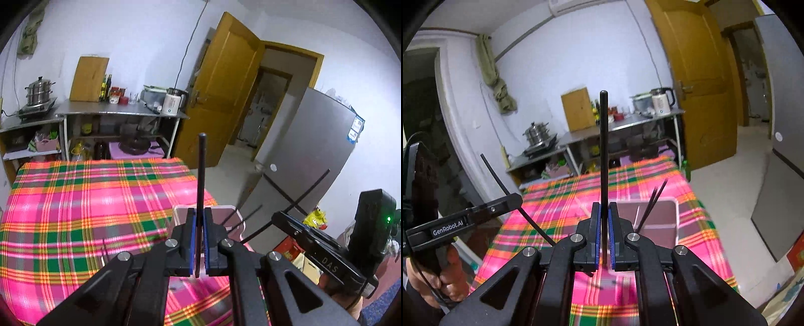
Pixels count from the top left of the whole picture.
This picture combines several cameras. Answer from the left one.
Less than 4 cm between the lens and the black chopstick near [201, 191]?
a: No
b: Yes
a
Less than 50 cm between the lens and the point at [72, 210]?
a: No
b: Yes
b
Less than 100 cm between the lens and the point at [289, 62]?
a: No
b: Yes
a
